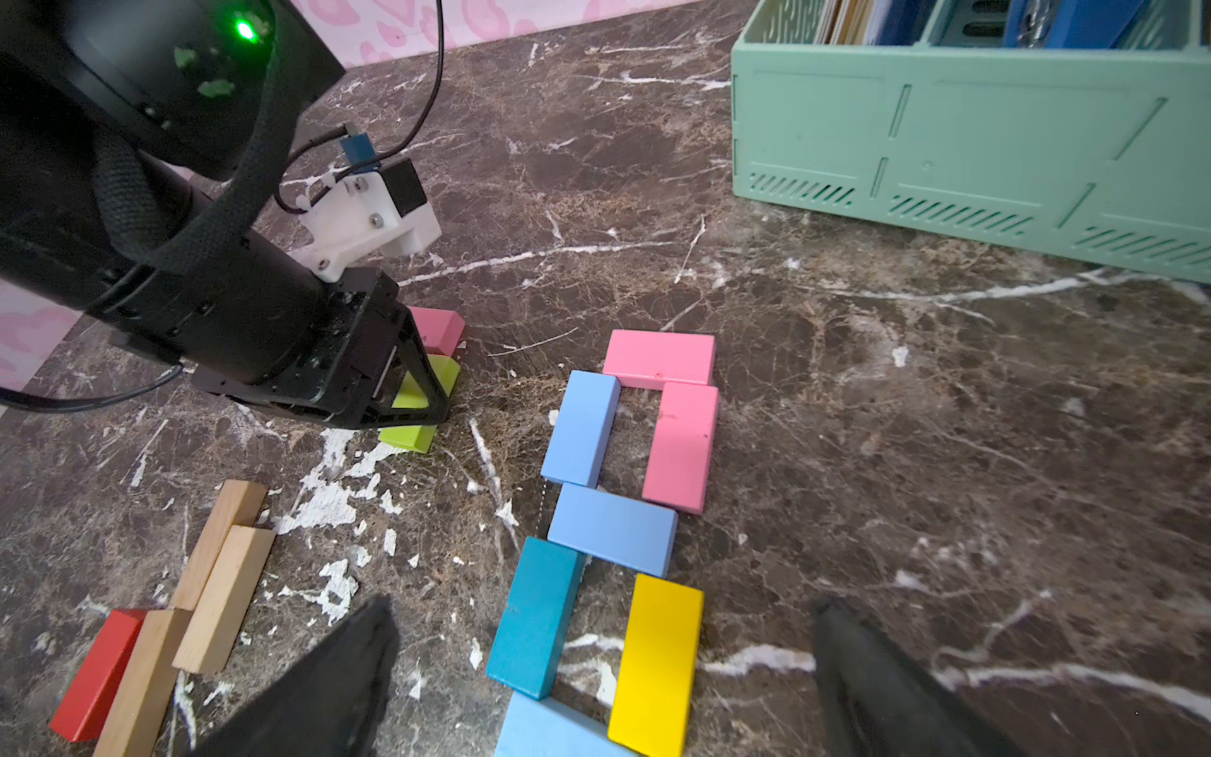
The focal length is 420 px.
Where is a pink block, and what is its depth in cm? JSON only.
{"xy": [678, 461], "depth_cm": 21.3}
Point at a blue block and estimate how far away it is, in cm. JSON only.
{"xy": [532, 632], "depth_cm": 19.9}
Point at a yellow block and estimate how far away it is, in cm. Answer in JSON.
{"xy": [649, 716], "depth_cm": 17.3}
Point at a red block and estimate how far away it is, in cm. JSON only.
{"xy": [111, 660], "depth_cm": 26.0}
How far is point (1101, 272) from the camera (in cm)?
20.7
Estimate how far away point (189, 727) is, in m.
0.244
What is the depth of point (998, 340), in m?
0.208
